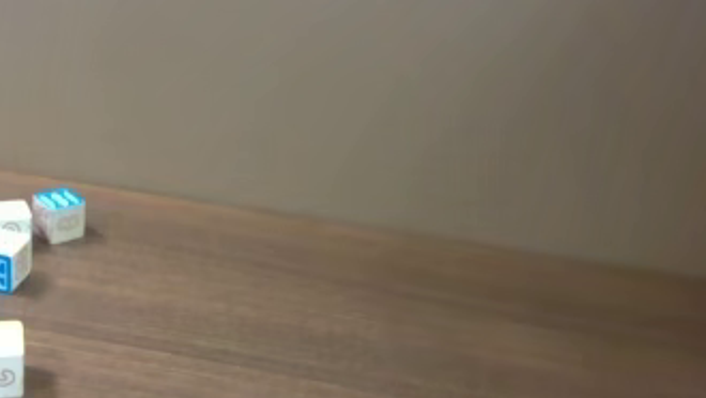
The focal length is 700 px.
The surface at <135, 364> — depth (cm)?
39
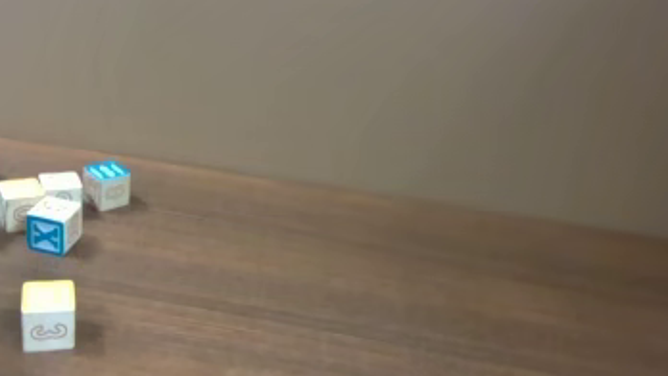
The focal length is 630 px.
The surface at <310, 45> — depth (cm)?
59
